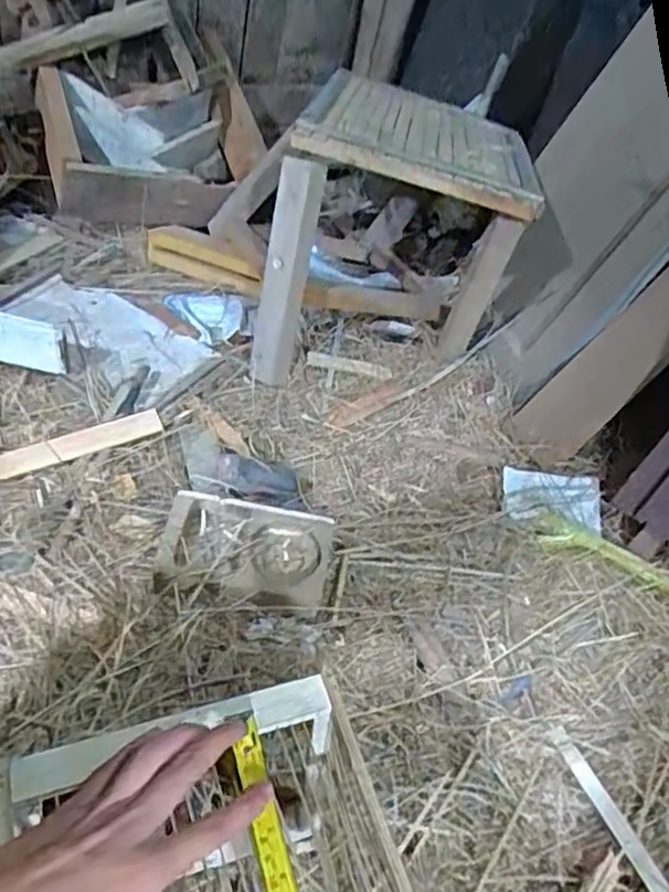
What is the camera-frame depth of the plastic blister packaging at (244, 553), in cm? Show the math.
Opposite edges: (160, 536), (330, 576)
Actual span across the view ≈ 20.3 cm
Span in pixels = sqrt((330 - 160)^2 + (576 - 536)^2) = 175 px
Focal length ≈ 700 px
Depth = focal length * actual span / span in pixels = 700 * 20.3 / 175 = 81.2 cm
